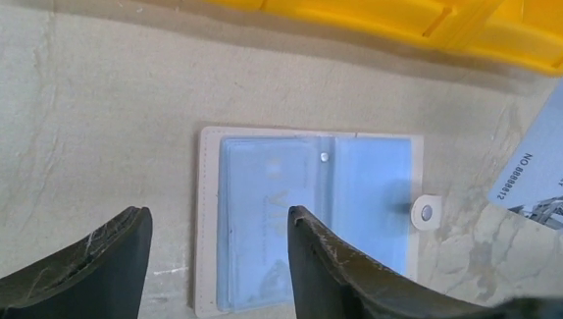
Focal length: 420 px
Relative to the camera, pixel 339,48 sits at a depth of 264 mm.
When pixel 277,85 and pixel 499,296 are compared by camera distance, the farther is pixel 499,296.
In this image, the depth of pixel 229,243 is roughly 236 mm.
The picture puts pixel 342,32 at a depth of 264 mm.
Pixel 371,291 has a depth from the camera of 78 mm.
